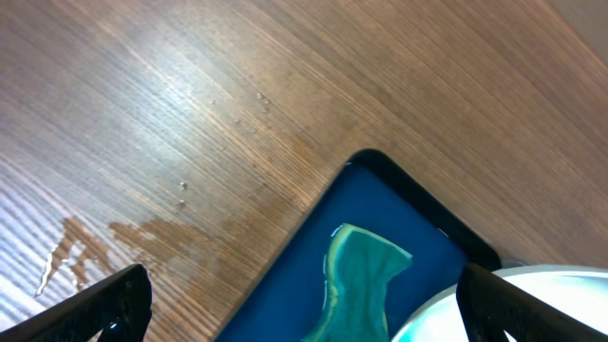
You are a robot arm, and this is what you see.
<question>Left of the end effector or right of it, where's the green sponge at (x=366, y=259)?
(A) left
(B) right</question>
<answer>(B)</answer>
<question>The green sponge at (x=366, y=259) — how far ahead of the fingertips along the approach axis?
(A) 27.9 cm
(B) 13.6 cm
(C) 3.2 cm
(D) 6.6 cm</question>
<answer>(B)</answer>
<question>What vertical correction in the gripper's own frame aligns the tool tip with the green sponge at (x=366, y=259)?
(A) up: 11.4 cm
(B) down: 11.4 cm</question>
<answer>(B)</answer>
